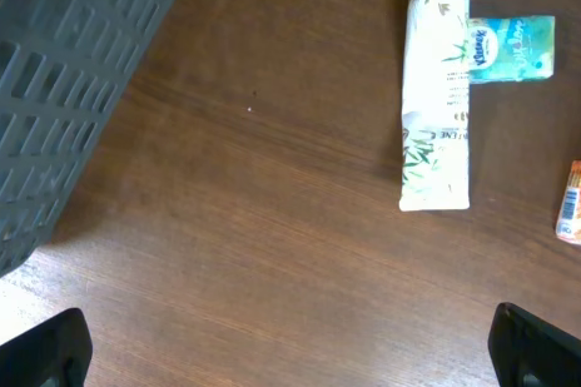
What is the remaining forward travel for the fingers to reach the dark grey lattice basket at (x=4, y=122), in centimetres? about 14.5 cm
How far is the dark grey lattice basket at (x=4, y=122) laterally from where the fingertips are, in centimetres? 16.0 cm left
